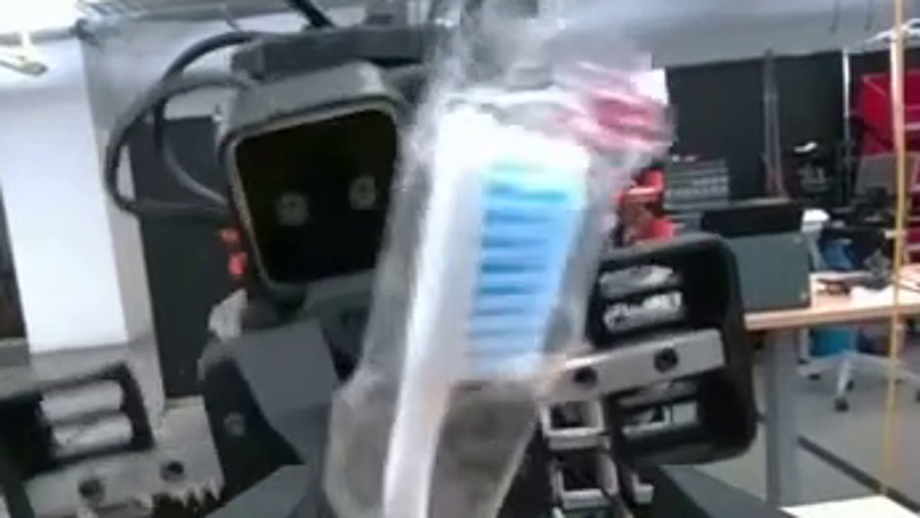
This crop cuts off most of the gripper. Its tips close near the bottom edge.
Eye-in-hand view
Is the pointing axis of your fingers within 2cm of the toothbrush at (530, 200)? nope
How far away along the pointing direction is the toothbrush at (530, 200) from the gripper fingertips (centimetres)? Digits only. 0.7
